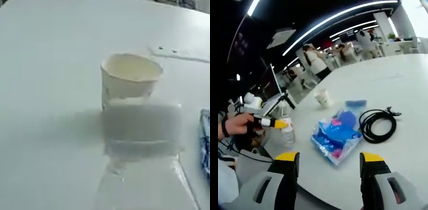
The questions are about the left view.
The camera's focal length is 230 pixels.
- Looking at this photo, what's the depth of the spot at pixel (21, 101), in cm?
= 32.7
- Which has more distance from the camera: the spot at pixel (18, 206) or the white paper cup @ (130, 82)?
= white paper cup @ (130, 82)
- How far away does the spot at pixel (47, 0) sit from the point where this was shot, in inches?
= 32.3
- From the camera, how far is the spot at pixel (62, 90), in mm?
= 353
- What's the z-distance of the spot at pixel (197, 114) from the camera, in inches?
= 13.5
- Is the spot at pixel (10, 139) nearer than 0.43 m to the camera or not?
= yes
